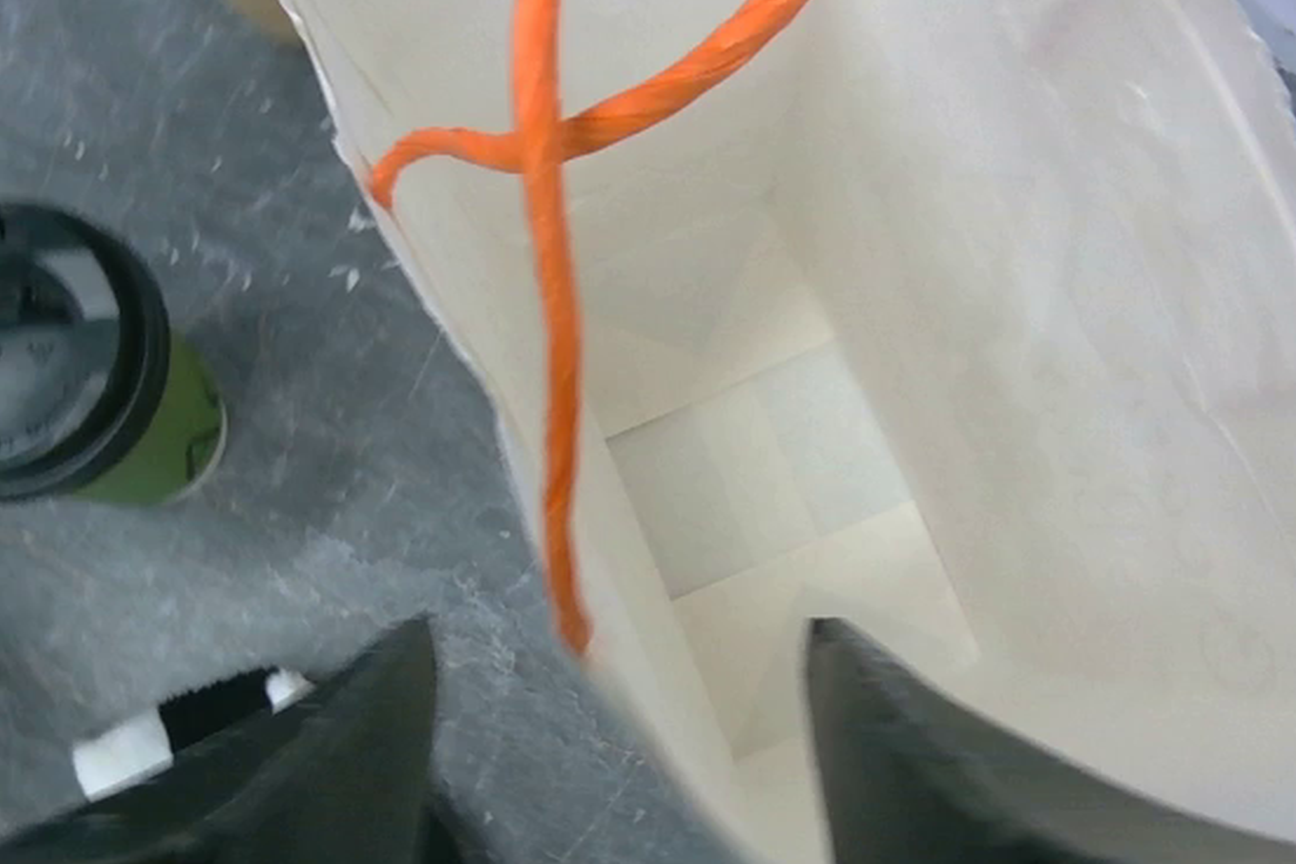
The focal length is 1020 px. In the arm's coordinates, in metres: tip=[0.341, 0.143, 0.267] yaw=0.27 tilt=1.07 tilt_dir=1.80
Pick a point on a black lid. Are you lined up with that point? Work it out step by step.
Black lid: pixel (3, 346)
Spot straight below the gripper: (573, 684)
Offset right in the image ~ -0.166 m
Offset up in the image ~ 0.091 m
Image right, in the arm's axes = (cos(yaw), sin(yaw)) = (cos(0.27), sin(0.27)) = (0.964, 0.267)
Image up, in the arm's axes = (-sin(yaw), cos(yaw)) = (-0.267, 0.964)
Move = offset right * image right + offset up * image up = -0.166 * (0.964, 0.267) + 0.091 * (-0.267, 0.964) = (-0.184, 0.043) m
Goal = tip + move = (0.341, 0.143) + (-0.184, 0.043) = (0.157, 0.186) m
Distance to move = sqrt((-0.184)**2 + 0.043**2) = 0.189 m
Lined up (within 0.02 m)? 0.189 >= 0.02, so no
